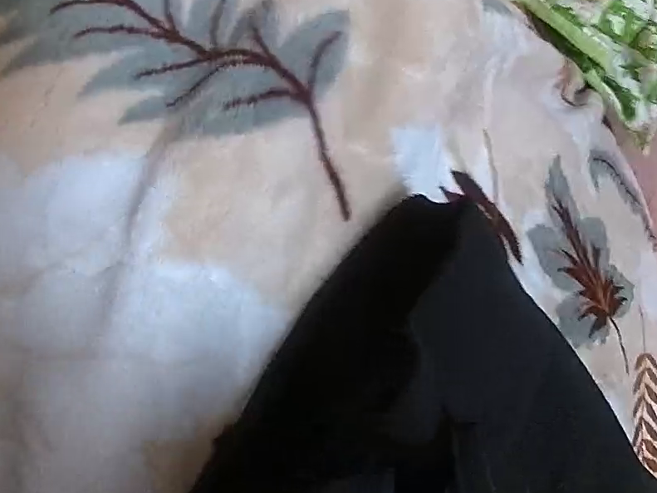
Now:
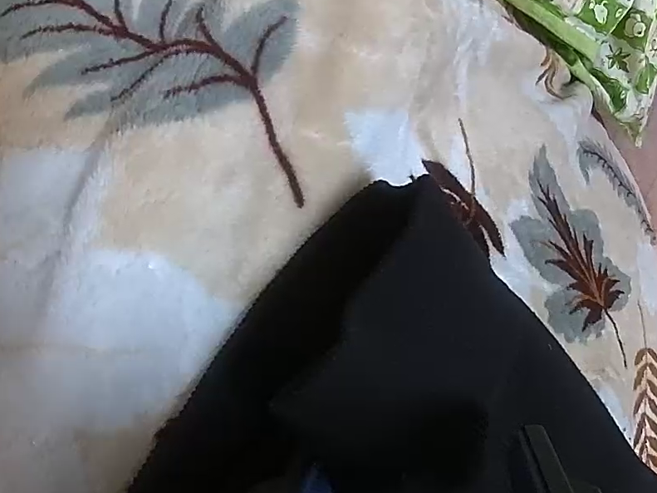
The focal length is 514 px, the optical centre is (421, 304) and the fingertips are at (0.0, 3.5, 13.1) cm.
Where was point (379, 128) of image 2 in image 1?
[418, 143]
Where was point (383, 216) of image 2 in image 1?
[428, 233]
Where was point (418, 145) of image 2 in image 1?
[447, 156]
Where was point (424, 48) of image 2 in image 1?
[462, 65]
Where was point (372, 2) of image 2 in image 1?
[419, 21]
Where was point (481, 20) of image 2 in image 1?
[510, 34]
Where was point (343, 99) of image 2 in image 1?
[389, 116]
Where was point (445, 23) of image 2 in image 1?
[482, 41]
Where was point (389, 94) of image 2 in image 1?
[429, 111]
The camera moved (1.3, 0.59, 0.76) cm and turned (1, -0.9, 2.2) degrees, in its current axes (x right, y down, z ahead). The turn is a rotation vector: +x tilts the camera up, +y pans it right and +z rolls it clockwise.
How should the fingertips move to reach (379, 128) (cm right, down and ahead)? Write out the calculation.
Match in image 1: (418, 143)
Lens distortion: small
Without the rotation = (418, 143) rotated by (-1, 0.9, -2.2) degrees = (420, 153)
Shift in x = 420 - 379 = 41 px
Pixels from centre = 420 - 421 = -1 px
Depth = (focal length * move right - pixels from centre * move ahead) / shift = (514 * 1.3 - (-1) * 0.76) / 41 = (668.2 - (-0.76)) / 41 = 668.96 / 41 = 16.3 cm
Right of the camera ~ -1.4 cm
Down from the camera ~ -5.8 cm
From the fingertips = (right, down, depth) - fingertips = (-1.4, -5.8, 16.3) - (0.0, 3.5, 13.1) = (-1.4, -9.3, 3.2) cm
Would the fingertips close on that exact spot? no
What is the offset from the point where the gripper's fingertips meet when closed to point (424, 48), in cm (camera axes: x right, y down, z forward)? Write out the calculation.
Match in image 1: (462, 65)
Lens distortion: too large to triangulate
Estimated depth ~ 16.3 cm
Right of the camera ~ 0.1 cm
Down from the camera ~ -8.9 cm
From the fingertips = (right, down, depth) - fingertips = (0.1, -8.9, 16.3) - (0.0, 3.5, 13.1) = (0.1, -12.4, 3.2) cm
Would the fingertips close on that exact spot? no
